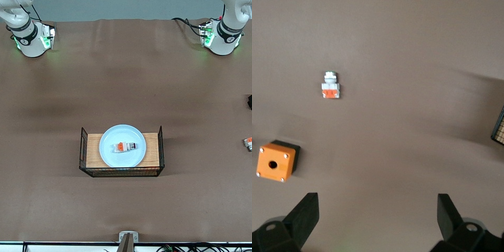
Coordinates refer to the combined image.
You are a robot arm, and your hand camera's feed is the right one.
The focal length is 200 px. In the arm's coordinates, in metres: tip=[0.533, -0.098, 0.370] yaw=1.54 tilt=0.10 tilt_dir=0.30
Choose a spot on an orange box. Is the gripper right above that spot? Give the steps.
Orange box: at (273, 163)
Going straight down, the gripper lands at: (382, 125)
Offset right in the picture: about -0.271 m
Offset up in the picture: about -0.081 m
Picture right, in the arm's axes = (cos(yaw), sin(yaw)) = (cos(1.54), sin(1.54)) = (0.031, 1.000)
Picture up, in the arm's axes = (-sin(yaw), cos(yaw)) = (-1.000, 0.031)
Move = offset right * picture right + offset up * picture up = -0.271 * (0.031, 1.000) + (-0.081) * (-1.000, 0.031) = (0.073, -0.274) m
Goal = tip + move = (0.533, -0.098) + (0.073, -0.274) = (0.606, -0.372) m
Distance to move = sqrt(0.073^2 + (-0.274)^2) = 0.284 m
Lined up (within 0.02 m)? 0.284 >= 0.02, so no
